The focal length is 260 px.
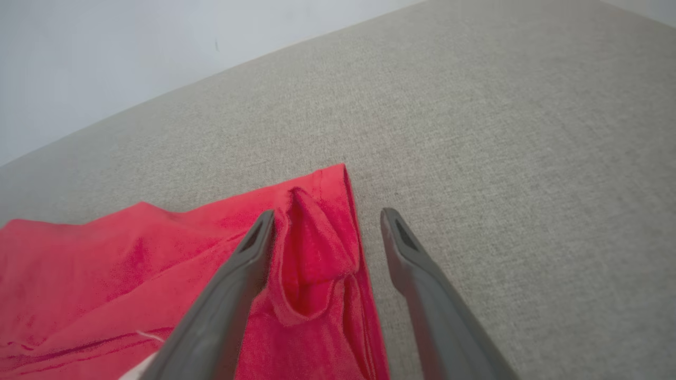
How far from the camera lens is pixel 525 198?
4.66 inches

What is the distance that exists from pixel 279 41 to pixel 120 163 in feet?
1.220

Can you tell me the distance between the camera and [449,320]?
0.063 m

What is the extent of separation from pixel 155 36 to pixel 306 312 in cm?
58.0

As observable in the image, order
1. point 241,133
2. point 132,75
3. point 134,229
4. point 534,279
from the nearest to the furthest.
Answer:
point 534,279
point 134,229
point 241,133
point 132,75

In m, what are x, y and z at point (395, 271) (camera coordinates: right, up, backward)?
(0.019, -0.021, -0.086)

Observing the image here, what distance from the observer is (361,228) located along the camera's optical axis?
12.9 cm

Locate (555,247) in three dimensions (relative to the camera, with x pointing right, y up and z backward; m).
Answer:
(0.089, -0.016, -0.104)

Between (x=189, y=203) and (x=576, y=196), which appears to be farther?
(x=189, y=203)

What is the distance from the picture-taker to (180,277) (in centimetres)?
12.4

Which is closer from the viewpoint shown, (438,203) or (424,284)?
(424,284)

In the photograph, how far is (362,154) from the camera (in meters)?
0.157

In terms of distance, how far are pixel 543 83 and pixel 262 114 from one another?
200 millimetres

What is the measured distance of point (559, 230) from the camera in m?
0.107

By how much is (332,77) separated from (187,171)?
141 mm

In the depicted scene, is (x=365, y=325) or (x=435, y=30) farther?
(x=435, y=30)

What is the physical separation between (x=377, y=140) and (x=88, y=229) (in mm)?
206

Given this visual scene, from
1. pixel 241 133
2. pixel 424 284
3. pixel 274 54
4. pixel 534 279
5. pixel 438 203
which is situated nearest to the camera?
pixel 424 284

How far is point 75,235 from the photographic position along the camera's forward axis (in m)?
0.166

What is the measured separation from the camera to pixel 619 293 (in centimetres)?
9.0

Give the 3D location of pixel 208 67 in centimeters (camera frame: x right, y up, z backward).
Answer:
(-25.3, 27.5, -48.7)

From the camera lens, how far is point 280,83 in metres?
0.242

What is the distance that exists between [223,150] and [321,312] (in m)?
0.149
